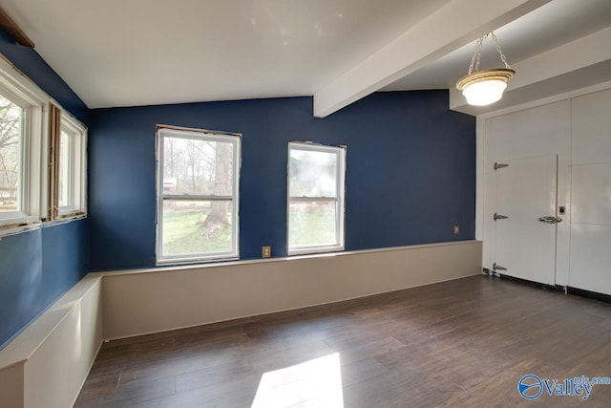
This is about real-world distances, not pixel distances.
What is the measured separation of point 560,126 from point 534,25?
6.29ft

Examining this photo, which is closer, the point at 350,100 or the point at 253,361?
the point at 253,361

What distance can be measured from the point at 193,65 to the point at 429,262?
3.95m

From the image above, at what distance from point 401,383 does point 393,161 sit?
2869mm

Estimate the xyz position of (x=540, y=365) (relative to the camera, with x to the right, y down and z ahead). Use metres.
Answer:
(1.82, 1.25, 2.10)

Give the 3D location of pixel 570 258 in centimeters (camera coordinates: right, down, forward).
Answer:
(365, 75, 374)

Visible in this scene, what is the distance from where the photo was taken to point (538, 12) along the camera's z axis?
2.40 m

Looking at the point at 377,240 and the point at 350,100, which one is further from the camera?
the point at 377,240

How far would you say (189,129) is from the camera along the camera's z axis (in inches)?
108

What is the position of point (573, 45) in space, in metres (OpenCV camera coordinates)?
(2.96, -1.75, 3.00)

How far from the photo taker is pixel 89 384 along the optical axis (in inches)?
72.7

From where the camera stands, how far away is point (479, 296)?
3.59m

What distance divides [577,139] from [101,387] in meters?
5.75

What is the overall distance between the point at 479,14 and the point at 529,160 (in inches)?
133

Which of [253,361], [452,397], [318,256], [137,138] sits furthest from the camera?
[318,256]

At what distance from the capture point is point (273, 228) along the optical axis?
3.16m

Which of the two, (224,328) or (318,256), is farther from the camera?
(318,256)

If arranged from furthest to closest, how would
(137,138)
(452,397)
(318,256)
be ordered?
1. (318,256)
2. (137,138)
3. (452,397)

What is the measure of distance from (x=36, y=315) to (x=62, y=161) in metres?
1.19

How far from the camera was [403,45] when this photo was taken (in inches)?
85.6

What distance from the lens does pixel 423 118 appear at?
4.22m

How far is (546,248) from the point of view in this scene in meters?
3.97

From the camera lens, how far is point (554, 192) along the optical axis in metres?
3.88
